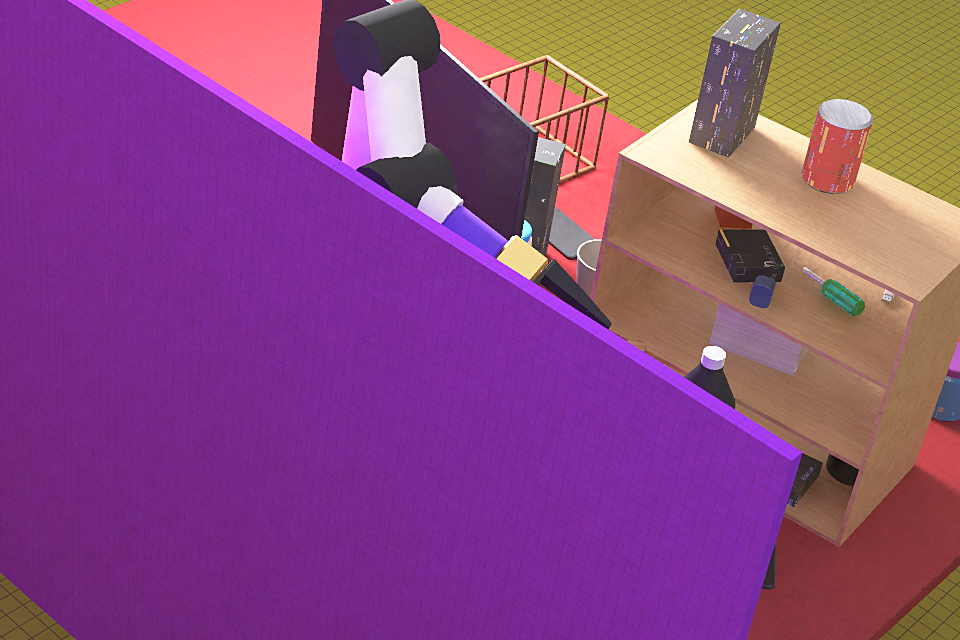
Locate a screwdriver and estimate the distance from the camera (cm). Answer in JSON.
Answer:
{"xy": [838, 294], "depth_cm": 262.0}

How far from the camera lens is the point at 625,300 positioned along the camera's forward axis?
282.5 centimetres

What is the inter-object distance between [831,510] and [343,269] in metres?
0.86

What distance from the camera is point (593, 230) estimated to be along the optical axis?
3227 mm

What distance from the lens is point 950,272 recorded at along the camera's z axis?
2.48 meters

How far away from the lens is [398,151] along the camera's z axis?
238.8cm

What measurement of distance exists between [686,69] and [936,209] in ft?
8.06

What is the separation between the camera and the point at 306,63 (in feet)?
11.63

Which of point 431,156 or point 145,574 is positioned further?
point 145,574

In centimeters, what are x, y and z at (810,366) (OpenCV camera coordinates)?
(47.7, 6.7, 275.3)

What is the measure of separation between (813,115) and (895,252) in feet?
8.04

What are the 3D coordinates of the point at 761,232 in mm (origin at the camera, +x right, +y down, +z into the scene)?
(399, -124, 2707)

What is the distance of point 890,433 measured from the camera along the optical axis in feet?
8.58

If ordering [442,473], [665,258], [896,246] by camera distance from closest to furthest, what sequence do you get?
1. [442,473]
2. [896,246]
3. [665,258]

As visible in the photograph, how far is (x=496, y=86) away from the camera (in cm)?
356.6

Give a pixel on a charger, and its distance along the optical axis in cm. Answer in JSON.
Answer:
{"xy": [762, 291], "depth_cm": 259.0}

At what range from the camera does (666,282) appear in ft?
9.43

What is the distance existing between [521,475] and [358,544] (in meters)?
0.37

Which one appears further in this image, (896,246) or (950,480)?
(950,480)
